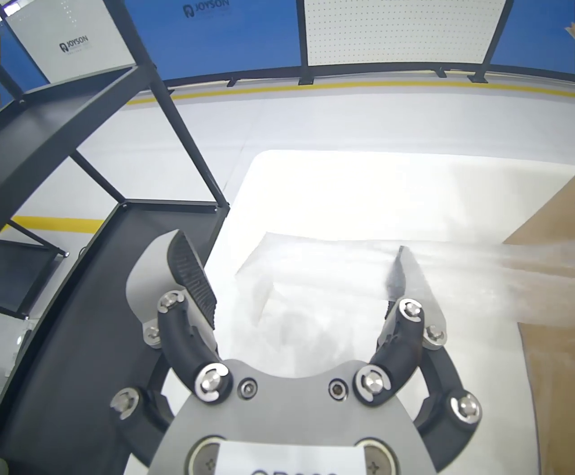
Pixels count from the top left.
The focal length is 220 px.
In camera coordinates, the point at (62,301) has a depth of 51.6 cm.
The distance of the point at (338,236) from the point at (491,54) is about 247.7 cm.
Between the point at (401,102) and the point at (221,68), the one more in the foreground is the point at (401,102).
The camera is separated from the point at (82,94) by 35.4 cm.
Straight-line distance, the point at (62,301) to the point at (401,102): 214.9 cm.
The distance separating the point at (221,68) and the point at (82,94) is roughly 210.8 cm.
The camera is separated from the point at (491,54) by 151.7 cm.
